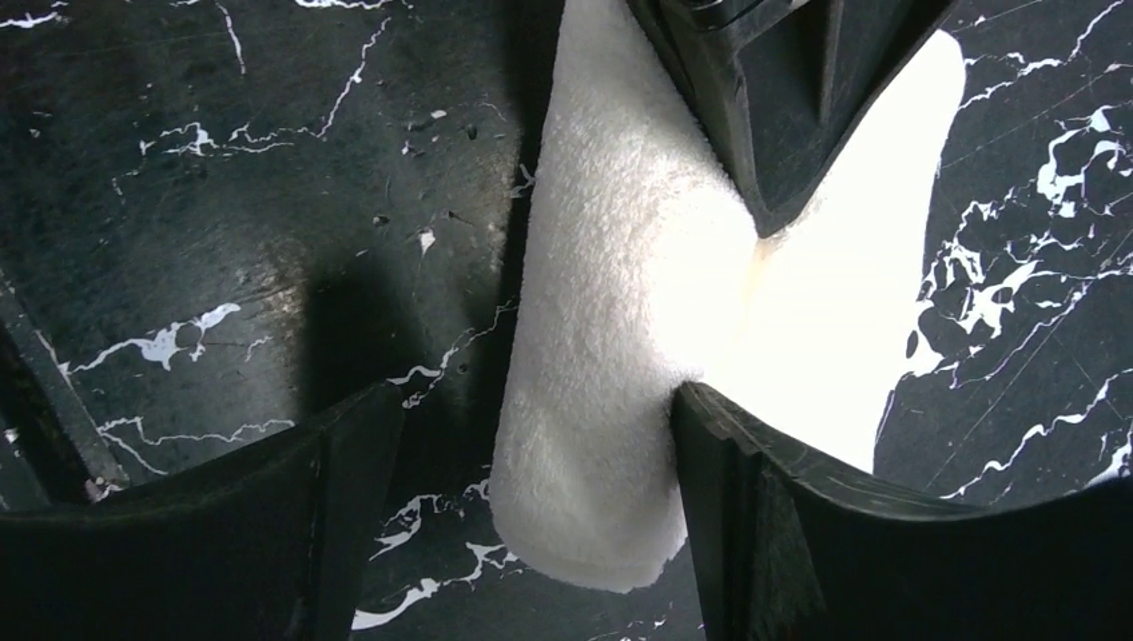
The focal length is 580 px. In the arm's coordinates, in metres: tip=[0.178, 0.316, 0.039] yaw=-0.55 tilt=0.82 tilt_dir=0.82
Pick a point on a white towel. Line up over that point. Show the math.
White towel: at (647, 314)
Spot straight below the gripper: (535, 393)
Gap right in the image: about 0.025 m
Gap up in the image: about 0.021 m
Image right, in the arm's axes = (cos(yaw), sin(yaw)) = (cos(-0.55), sin(-0.55)) = (0.853, -0.523)
Image up, in the arm's axes = (-sin(yaw), cos(yaw)) = (0.523, 0.853)
Move = gap right * image right + gap up * image up = 0.025 * (0.853, -0.523) + 0.021 * (0.523, 0.853) = (0.032, 0.005) m
Target = tip + move = (0.178, 0.316) + (0.032, 0.005) = (0.210, 0.321) m
Length of the move = sqrt(0.032^2 + 0.005^2) = 0.032 m
Lined up to begin with (within 0.02 m)? 0.032 >= 0.02, so no
